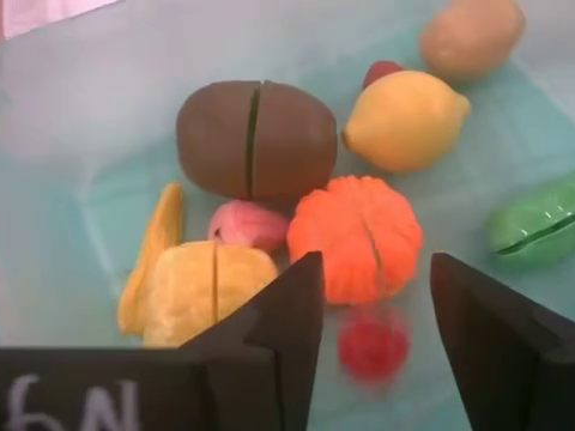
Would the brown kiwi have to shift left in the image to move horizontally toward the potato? No
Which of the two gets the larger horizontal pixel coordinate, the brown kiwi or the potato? The potato
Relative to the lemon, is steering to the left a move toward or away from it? Away from
